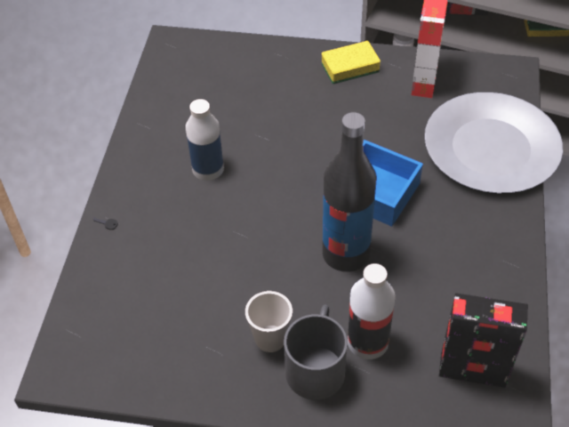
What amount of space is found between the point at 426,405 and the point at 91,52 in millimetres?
1851

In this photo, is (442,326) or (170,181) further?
(170,181)

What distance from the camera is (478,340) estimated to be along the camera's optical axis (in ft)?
3.876

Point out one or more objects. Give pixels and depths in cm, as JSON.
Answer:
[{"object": "bottle", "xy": [348, 200], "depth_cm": 125.5}]

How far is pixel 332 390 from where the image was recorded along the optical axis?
4.111 ft

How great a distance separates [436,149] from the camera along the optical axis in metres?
1.530

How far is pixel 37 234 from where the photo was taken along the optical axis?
2.308 meters

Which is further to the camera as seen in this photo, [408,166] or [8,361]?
[8,361]

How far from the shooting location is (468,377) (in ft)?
4.147

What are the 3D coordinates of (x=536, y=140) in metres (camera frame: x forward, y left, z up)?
(1.547, -0.440, 0.126)

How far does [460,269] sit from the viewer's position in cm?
139.3

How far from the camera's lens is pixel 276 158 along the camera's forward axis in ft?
5.069

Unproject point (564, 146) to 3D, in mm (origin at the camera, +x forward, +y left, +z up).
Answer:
(2442, -770, 185)

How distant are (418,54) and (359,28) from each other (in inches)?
49.70

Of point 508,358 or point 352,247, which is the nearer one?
point 508,358

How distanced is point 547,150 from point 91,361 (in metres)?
0.835

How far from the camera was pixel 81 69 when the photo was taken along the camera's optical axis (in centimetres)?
269.2

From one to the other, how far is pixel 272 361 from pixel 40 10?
195.6 cm
